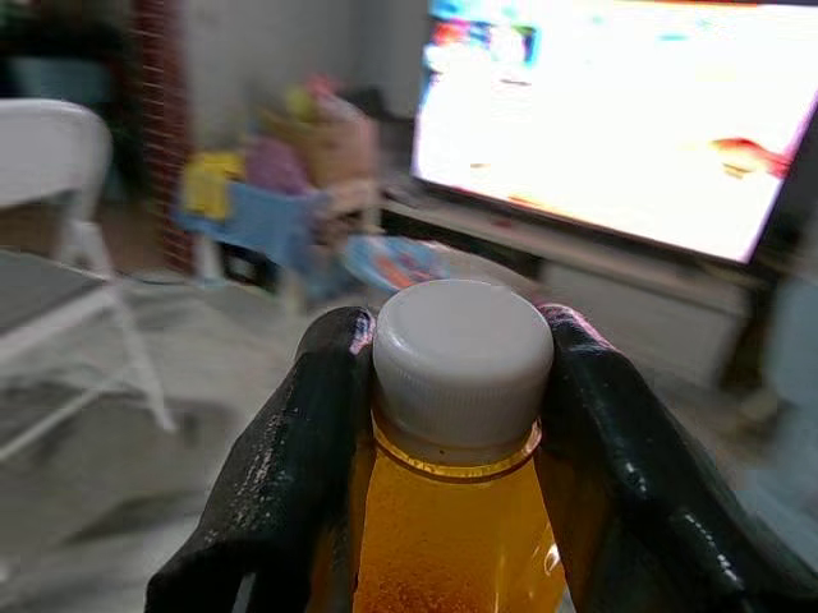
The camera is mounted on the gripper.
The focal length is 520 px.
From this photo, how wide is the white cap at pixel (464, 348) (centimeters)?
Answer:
2.6 centimeters
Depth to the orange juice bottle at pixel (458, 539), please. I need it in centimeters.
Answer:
8.8 centimeters
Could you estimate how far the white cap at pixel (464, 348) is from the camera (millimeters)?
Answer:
76 millimeters
